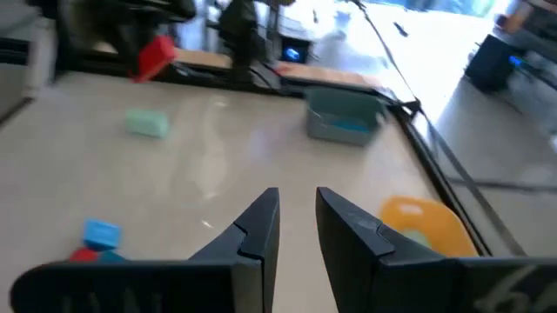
<question>In this image, is pixel (436, 52) over 2000 mm away from the camera? Yes or no?</question>
<answer>Yes</answer>
<question>Along the viewing direction, how far away is pixel (260, 98) (mm)?</question>
<answer>Close to 622 mm.</answer>
<question>Relative to the camera, is pixel (92, 81) farther off than pixel (269, 232)? Yes or no?</question>
<answer>Yes</answer>
<question>Pixel (223, 187) — depth (mm)?</question>
<answer>419 mm or so.</answer>
<question>Does pixel (540, 203) appear deeper in the image than pixel (368, 31)? Yes or no?</question>
<answer>No</answer>
<question>What distance is there between pixel (223, 187) and pixel (368, 31) (mm)?</question>
<answer>My estimate is 3997 mm.</answer>
